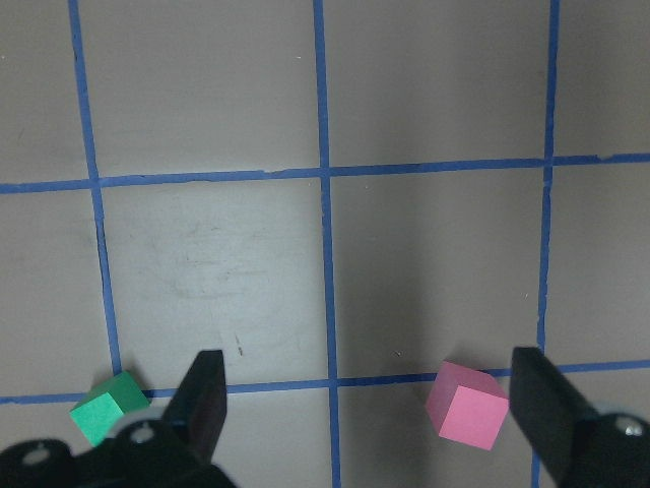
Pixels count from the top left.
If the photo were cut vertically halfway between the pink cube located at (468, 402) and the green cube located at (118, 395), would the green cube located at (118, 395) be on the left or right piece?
left
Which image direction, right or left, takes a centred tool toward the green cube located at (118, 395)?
left
